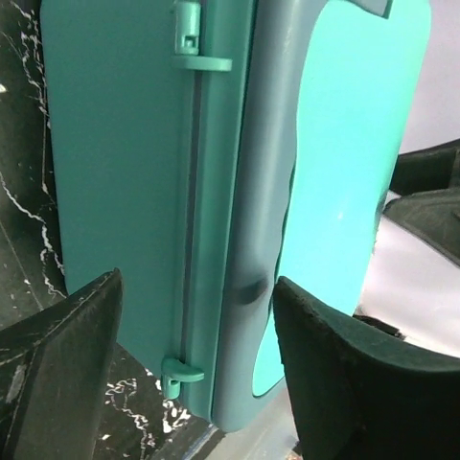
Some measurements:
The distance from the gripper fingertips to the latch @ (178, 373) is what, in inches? 1.9 inches.
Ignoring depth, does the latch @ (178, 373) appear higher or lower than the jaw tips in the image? Lower.
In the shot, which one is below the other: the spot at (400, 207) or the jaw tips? The jaw tips.
